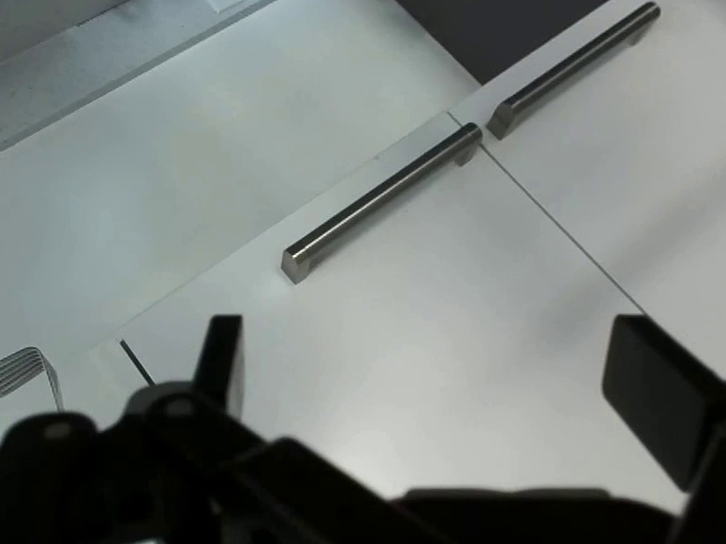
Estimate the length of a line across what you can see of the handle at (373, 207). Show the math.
Actual size ≈ 20.3 cm
Edges: (283, 272), (481, 130)
Apparent size = √((481 − 283)² + (272 − 130)²) = 244 px
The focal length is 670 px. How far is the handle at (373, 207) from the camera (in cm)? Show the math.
Depth = focal length × actual size / apparent size = 670 × 20.3 / 244 = 55.7 cm
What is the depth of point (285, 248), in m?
0.543
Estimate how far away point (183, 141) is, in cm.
95.2
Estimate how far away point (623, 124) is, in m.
0.607
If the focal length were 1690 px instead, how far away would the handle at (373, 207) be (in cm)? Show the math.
Depth = focal length × actual size / apparent size = 1690 × 20.3 / 244 = 140.6 cm
